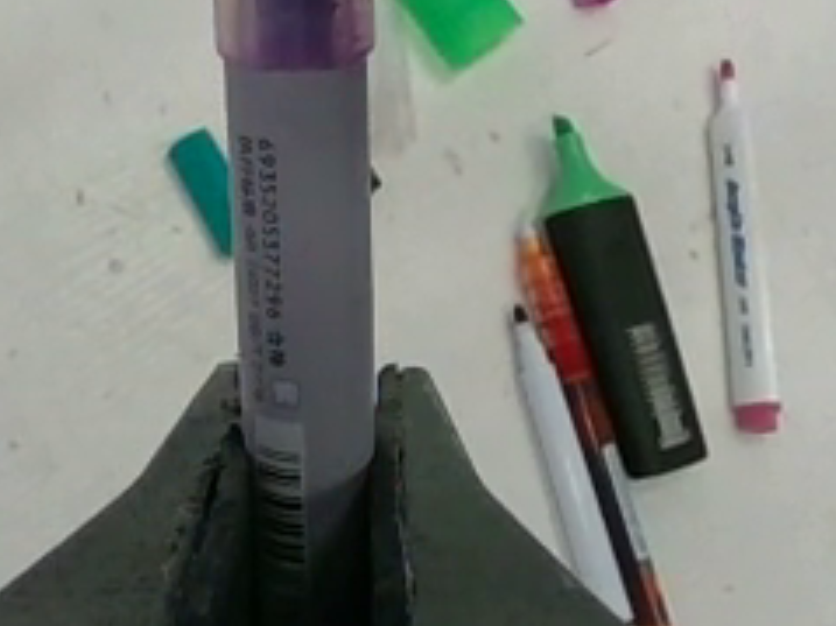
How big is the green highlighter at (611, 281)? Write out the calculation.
True size: about 9.8 cm
Opposite edges: (555, 119), (675, 466)
Apparent size = sqrt((675 - 555)^2 + (466 - 119)^2) = 367 px
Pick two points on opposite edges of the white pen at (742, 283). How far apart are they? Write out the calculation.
True size: about 11.1 cm
Opposite edges: (718, 72), (759, 433)
Apparent size = sqrt((759 - 718)^2 + (433 - 72)^2) = 363 px
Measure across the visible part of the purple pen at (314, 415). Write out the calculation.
True size: about 1.0 cm
Opposite edges: (244, 419), (373, 412)
Apparent size = sqrt((373 - 244)^2 + (419 - 412)^2) = 129 px
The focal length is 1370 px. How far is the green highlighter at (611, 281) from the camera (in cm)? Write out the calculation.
Depth = focal length * true size / apparent size = 1370 * 9.8 / 367 = 36.6 cm
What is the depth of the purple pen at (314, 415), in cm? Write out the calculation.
Depth = focal length * true size / apparent size = 1370 * 1.0 / 129 = 10.6 cm
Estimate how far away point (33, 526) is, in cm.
29.8
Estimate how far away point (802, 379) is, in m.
0.394
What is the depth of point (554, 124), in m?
0.379
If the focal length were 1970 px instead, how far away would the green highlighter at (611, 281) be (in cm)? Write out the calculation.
Depth = focal length * true size / apparent size = 1970 * 9.8 / 367 = 52.6 cm
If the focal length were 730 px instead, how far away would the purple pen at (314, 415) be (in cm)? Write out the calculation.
Depth = focal length * true size / apparent size = 730 * 1.0 / 129 = 5.7 cm
